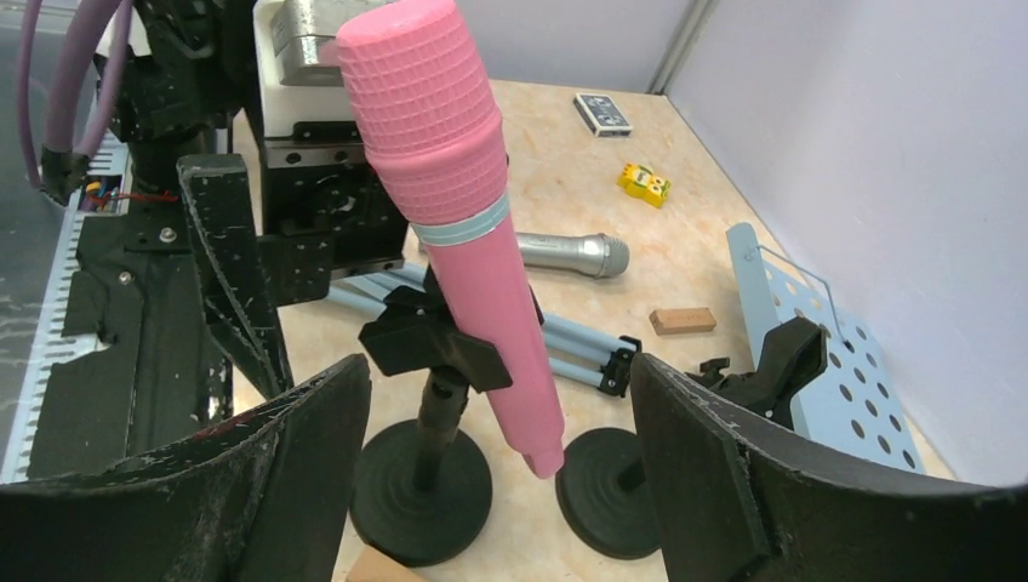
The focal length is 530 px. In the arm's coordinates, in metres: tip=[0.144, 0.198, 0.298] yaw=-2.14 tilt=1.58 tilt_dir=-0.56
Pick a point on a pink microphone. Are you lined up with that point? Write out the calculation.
Pink microphone: at (426, 112)
Spot straight below the gripper: below the image
Offset right in the image ≈ -0.034 m
Offset up in the image ≈ 0.066 m
Image right, in the arm's axes = (cos(yaw), sin(yaw)) = (cos(-2.14), sin(-2.14)) = (-0.539, -0.842)
Image up, in the arm's axes = (-sin(yaw), cos(yaw)) = (0.842, -0.539)
Move = offset right · image right + offset up · image up = -0.034 · (-0.539, -0.842) + 0.066 · (0.842, -0.539) = (0.074, -0.007) m
Target = tip + move = (0.144, 0.198) + (0.074, -0.007) = (0.218, 0.191) m
Length of the move = √(0.074² + (-0.007)²) = 0.074 m
Lined up (within 0.02 m)? 0.074 ≥ 0.02, so no
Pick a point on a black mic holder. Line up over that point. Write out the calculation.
Black mic holder: at (422, 484)
Spot straight below the gripper: below the image
Offset right in the image ≈ 0.013 m
Offset up in the image ≈ 0.064 m
Image right, in the arm's axes = (cos(yaw), sin(yaw)) = (cos(-2.14), sin(-2.14)) = (-0.539, -0.842)
Image up, in the arm's axes = (-sin(yaw), cos(yaw)) = (0.842, -0.539)
Move = offset right · image right + offset up · image up = 0.013 · (-0.539, -0.842) + 0.064 · (0.842, -0.539) = (0.047, -0.045) m
Target = tip + move = (0.144, 0.198) + (0.047, -0.045) = (0.191, 0.153) m
Length of the move = √(0.047² + (-0.045)²) = 0.065 m
Lined up before the move (within 0.02 m)? 0.065 ≥ 0.02, so no
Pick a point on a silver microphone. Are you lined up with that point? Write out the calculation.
Silver microphone: at (590, 255)
Spot straight below the gripper: below the image
Offset right in the image ≈ 0.165 m
Offset up in the image ≈ 0.328 m
Image right, in the arm's axes = (cos(yaw), sin(yaw)) = (cos(-2.14), sin(-2.14)) = (-0.539, -0.842)
Image up, in the arm's axes = (-sin(yaw), cos(yaw)) = (0.842, -0.539)
Move = offset right · image right + offset up · image up = 0.165 · (-0.539, -0.842) + 0.328 · (0.842, -0.539) = (0.187, -0.316) m
Target = tip + move = (0.144, 0.198) + (0.187, -0.316) = (0.331, -0.118) m
Length of the move = √(0.187² + (-0.316)²) = 0.367 m
Lined up (within 0.02 m)? 0.367 ≥ 0.02, so no
